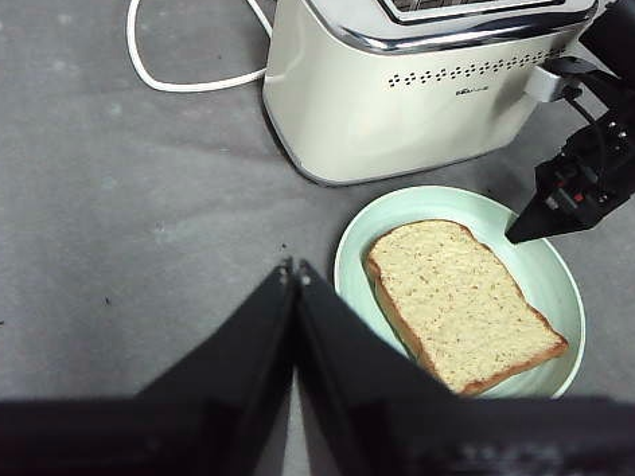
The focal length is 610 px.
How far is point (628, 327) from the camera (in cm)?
51.6
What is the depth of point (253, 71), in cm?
64.3
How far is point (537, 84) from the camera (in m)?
0.479
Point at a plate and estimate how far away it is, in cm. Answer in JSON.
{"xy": [533, 262], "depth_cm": 51.4}
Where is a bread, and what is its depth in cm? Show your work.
Position in the image: (452, 303)
Opposite edges: (391, 231), (511, 374)
Apparent size = √((511 − 391)² + (374 − 231)²) = 187 px
Real size ≈ 13.9 cm
Depth = focal length × real size ÷ apparent size = 610 × 13.9 ÷ 187 = 45.3 cm
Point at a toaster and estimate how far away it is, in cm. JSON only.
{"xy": [396, 75], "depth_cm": 44.4}
